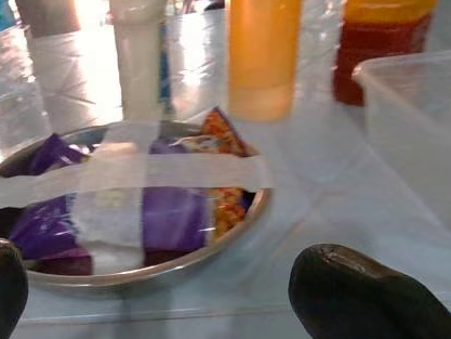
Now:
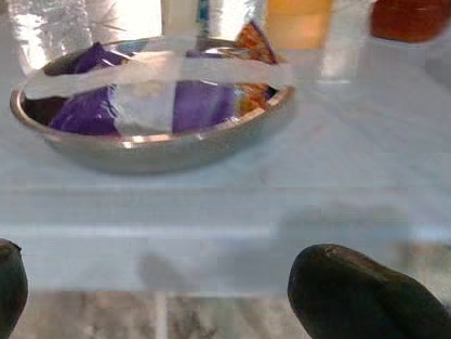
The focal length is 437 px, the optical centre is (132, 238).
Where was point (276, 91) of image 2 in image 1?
[252, 195]
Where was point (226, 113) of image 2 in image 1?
[201, 225]
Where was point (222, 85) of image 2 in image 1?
[192, 191]
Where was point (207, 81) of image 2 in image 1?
[175, 186]
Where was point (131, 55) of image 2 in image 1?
[91, 150]
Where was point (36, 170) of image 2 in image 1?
out of view
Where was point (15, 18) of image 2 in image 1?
out of view
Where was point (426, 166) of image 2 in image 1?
[418, 267]
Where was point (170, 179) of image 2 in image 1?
[143, 302]
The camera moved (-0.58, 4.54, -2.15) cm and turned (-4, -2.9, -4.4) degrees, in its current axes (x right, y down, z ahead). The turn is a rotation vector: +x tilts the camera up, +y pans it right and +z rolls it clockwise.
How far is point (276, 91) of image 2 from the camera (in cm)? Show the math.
In image 1: (252, 195)
Lens distortion: small
With the camera's turn undone = (252, 195) rotated by (4, 2.9, 4.4) degrees = (282, 174)
Disparity in y = 174 - 91 = 83 px
Pixels from centre = 174 - 238 = -64 px
Depth = (focal length · move down - pixels from centre · move ahead) / disparity = (437 · 4.54 - (-64) · (-2.15)) / 83 = (1983.98 - 137.6) / 83 = 1846.38 / 83 = 22.2 cm
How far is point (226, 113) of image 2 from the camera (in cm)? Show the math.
In image 1: (201, 225)
Lens distortion: small
With the camera's turn undone = (201, 225) rotated by (4, 2.9, 4.4) degrees = (226, 200)
Disparity in y = 200 - 113 = 87 px
Pixels from centre = 200 - 238 = -38 px
Depth = (focal length · move down - pixels from centre · move ahead) / disparity = (437 · 4.54 - (-38) · (-2.15)) / 87 = (1983.98 - 81.7) / 87 = 1902.28 / 87 = 21.9 cm
